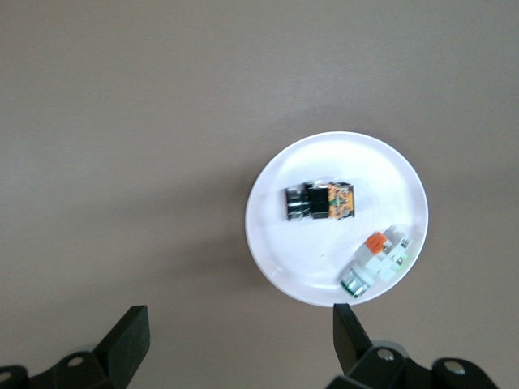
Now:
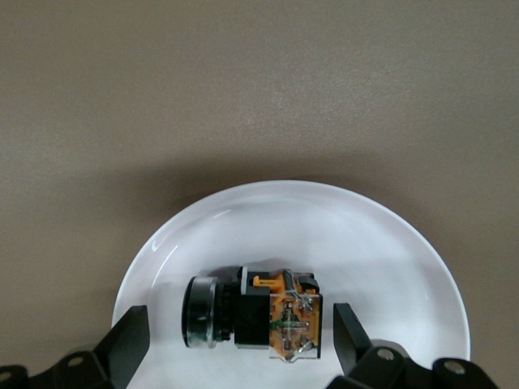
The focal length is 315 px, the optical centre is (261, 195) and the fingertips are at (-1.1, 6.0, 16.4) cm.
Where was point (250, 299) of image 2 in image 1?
[318, 190]
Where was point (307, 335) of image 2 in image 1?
[347, 206]
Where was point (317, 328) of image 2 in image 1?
[351, 202]
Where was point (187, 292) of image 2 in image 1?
[286, 195]
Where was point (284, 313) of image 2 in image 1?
[335, 196]
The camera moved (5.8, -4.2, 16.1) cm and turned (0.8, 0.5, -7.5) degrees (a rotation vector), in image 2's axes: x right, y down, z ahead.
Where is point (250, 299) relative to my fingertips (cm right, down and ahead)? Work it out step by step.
Same point in image 1: (318, 190)
Lens distortion: small
Corrected for the turn = (318, 190) rotated by (-0.8, -0.5, 7.5) degrees = (315, 202)
Disparity in y = 202 - 299 = -97 px
Pixels from centre = 202 - 195 = 7 px
Depth = (focal length * move down - pixels from centre * move ahead) / disparity = (315 * (-4.2) - 7 * 16.1) / (-97) = (-1323 - 112.7) / (-97) = -1435.7 / (-97) = 14.8 cm
Right of the camera = (x - centre x) * depth / focal length = (250 - 261) * 14.8 / 315 = -0.5 cm
Down from the camera = (y - centre y) * depth / focal length = (299 - 195) * 14.8 / 315 = 4.9 cm
From the fingertips = (right, down, depth) - fingertips = (-0.5, 4.9, 14.8) - (-1.1, 6.0, 16.4) = (0.6, -1.1, -1.6) cm
Between the fingers? maybe
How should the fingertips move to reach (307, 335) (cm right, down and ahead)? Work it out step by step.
Same point in image 1: (347, 206)
Lens distortion: small
Corrected for the turn = (347, 206) rotated by (-0.8, -0.5, 7.5) degrees = (342, 221)
Disparity in y = 221 - 335 = -114 px
Pixels from centre = 221 - 195 = 26 px
Depth = (focal length * move down - pixels from centre * move ahead) / disparity = (315 * (-4.2) - 26 * 16.1) / (-114) = (-1323 - 418.6) / (-114) = -1741.6 / (-114) = 15.3 cm
Right of the camera = (x - centre x) * depth / focal length = (307 - 261) * 15.3 / 315 = 2.2 cm
Down from the camera = (y - centre y) * depth / focal length = (335 - 195) * 15.3 / 315 = 6.8 cm
From the fingertips = (right, down, depth) - fingertips = (2.2, 6.8, 15.3) - (-1.1, 6.0, 16.4) = (3.3, 0.8, -1.1) cm
Between the fingers? maybe
